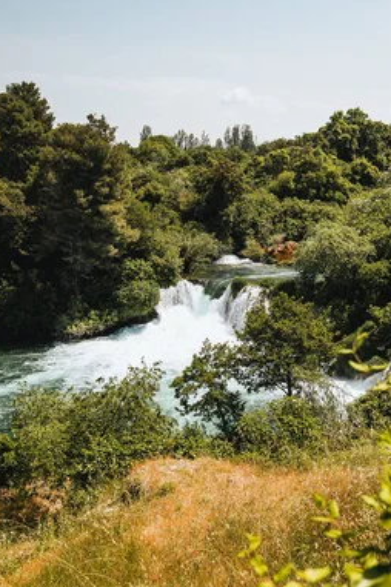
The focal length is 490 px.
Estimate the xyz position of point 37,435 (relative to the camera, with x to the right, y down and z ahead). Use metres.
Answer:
(-3.35, 3.04, 10.38)

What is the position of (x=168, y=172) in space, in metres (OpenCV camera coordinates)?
(-2.60, -11.86, 50.85)

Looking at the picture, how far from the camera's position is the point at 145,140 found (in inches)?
2524

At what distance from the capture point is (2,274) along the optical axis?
28705 millimetres

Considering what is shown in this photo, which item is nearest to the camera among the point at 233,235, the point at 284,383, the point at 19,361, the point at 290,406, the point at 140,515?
the point at 140,515

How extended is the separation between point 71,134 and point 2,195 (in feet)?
18.2

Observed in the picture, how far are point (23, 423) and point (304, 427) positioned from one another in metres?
6.37

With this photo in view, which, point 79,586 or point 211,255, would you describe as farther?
point 211,255

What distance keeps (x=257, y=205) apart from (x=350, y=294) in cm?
2056

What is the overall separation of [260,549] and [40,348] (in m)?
22.6

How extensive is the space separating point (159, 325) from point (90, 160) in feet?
29.1

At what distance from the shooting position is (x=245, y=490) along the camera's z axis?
6.66 metres

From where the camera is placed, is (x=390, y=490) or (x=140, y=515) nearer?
(x=390, y=490)

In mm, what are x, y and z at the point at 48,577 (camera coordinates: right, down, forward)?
(-1343, 2588, 4300)

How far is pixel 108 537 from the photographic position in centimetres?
513

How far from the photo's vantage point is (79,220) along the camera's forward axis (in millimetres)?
26136

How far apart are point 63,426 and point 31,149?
2562 centimetres

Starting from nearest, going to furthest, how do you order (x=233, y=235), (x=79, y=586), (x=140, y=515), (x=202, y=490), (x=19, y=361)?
(x=79, y=586) → (x=140, y=515) → (x=202, y=490) → (x=19, y=361) → (x=233, y=235)

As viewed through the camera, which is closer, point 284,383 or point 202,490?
point 202,490

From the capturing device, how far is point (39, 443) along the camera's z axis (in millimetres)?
10243

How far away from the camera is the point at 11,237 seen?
91.8ft

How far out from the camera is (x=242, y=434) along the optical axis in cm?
1139

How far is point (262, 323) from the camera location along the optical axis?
1309 centimetres
